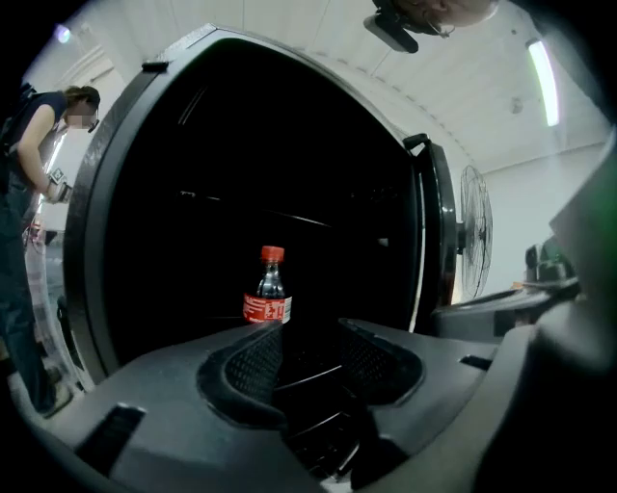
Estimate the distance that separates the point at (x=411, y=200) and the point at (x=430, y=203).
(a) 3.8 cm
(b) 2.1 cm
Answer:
(a)
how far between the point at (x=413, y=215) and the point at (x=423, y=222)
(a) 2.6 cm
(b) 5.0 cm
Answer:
(a)
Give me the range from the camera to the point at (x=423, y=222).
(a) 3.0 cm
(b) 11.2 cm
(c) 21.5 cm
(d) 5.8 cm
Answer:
(c)
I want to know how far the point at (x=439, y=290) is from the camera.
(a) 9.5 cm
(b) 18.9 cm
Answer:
(b)
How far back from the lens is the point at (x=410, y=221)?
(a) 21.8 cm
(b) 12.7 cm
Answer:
(a)
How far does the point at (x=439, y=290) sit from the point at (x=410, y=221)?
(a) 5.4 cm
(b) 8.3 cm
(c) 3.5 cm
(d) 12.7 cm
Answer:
(d)
